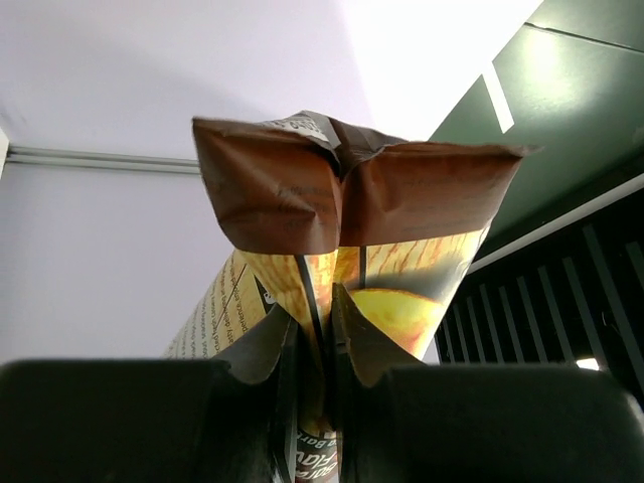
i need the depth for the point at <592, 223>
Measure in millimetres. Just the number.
2484

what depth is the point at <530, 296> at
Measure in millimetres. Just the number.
2747

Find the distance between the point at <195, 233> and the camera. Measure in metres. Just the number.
0.904

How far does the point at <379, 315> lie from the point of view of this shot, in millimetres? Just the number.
137

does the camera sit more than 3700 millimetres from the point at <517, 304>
No

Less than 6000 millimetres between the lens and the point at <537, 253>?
Yes

